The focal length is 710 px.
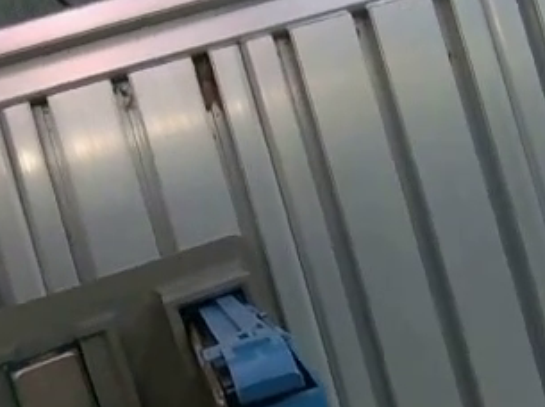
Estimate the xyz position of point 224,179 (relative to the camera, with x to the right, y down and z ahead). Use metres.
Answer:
(-0.023, -0.012, 0.340)

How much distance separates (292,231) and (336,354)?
62mm

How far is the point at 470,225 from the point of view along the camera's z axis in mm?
361

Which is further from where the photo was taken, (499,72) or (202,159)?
(499,72)

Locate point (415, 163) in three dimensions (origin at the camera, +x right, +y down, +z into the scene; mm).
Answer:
(67, -19, 356)

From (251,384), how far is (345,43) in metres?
0.216

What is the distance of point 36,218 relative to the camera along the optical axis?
1.055 feet

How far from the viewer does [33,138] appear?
1.056 feet

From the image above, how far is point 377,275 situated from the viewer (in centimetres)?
35.2

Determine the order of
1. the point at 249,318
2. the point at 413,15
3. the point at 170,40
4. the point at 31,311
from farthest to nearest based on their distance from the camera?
the point at 413,15 → the point at 170,40 → the point at 31,311 → the point at 249,318

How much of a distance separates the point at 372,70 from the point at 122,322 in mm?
171

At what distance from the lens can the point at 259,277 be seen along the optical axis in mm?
335

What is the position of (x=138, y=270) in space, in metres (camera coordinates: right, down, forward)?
(-0.062, 0.031, 0.322)

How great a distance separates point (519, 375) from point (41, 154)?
0.252 meters

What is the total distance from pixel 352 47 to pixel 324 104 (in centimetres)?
3.1

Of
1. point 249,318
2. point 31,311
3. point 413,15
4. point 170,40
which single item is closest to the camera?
point 249,318

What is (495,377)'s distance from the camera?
0.361 metres

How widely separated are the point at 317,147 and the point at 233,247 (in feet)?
0.212

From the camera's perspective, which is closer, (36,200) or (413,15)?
(36,200)

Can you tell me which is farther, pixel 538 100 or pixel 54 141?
pixel 538 100

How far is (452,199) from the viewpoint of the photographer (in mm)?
359

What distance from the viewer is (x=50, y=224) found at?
32.3 centimetres

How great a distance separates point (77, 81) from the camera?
328 mm
